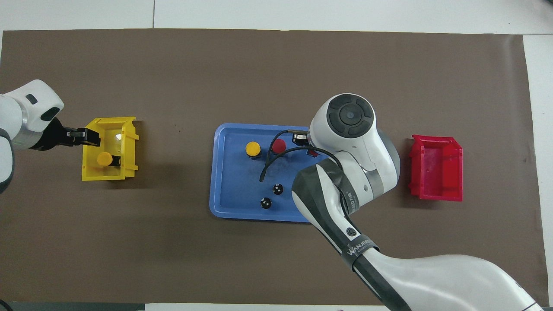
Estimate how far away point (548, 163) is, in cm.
84.9
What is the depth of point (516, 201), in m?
0.842
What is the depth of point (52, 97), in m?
0.519
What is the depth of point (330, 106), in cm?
44.7
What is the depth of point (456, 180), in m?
0.784
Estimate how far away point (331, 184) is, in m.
0.455
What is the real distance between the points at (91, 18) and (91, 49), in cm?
10.4
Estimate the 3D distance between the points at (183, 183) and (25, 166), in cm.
45.8
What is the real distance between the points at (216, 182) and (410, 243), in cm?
56.8
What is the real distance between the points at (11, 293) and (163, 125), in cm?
61.1
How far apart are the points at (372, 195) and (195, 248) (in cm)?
56.1
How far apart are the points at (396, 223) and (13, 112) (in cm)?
88.4
